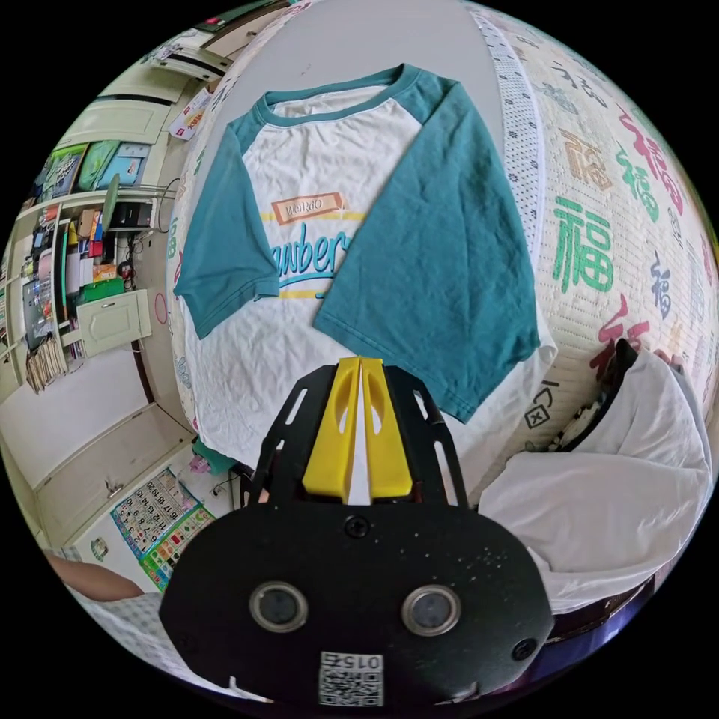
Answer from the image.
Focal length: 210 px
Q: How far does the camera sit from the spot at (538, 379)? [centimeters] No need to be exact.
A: 19 cm
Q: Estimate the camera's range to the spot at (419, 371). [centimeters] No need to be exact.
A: 22 cm
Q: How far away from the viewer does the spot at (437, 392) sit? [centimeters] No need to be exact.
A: 22 cm
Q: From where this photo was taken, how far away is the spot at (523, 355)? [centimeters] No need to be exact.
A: 18 cm
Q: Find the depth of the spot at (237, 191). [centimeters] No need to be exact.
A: 20 cm
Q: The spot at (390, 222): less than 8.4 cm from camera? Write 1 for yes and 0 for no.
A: 0
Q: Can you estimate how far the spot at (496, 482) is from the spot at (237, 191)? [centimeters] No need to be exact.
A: 50 cm
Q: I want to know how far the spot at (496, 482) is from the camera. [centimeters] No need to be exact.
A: 20 cm
